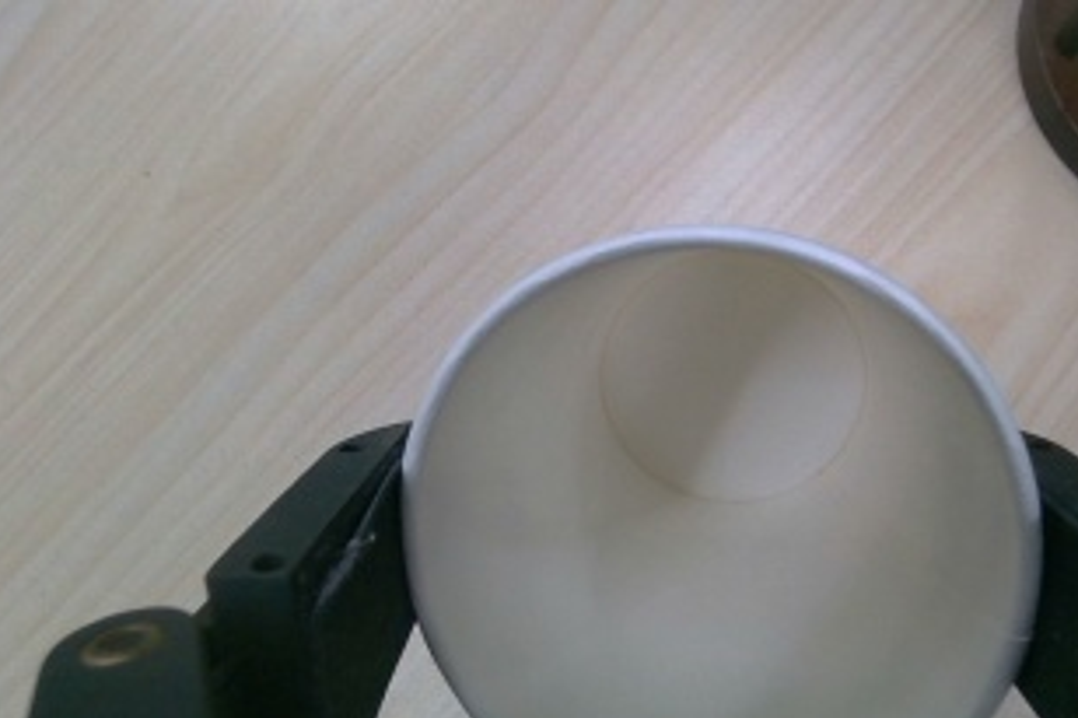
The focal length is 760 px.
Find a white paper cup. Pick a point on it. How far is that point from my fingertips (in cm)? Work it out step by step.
Where the fingertips would meet: pixel (677, 470), depth: about 11.4 cm
White paper cup: pixel (722, 509), depth: about 12.3 cm
Ahead = object depth - fingertip depth = 12.3 - 11.4 = 0.9 cm
Right of the fingertips: about 0.8 cm
Down from the fingertips: about 0.7 cm
Straight-line distance = sqrt(ahead^2 + right^2 + down^2) = sqrt(0.9^2 + 0.8^2 + 0.7^2) = 1.4 cm
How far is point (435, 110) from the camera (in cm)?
20.0
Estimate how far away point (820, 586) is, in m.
0.099
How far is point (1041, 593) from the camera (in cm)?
7.6
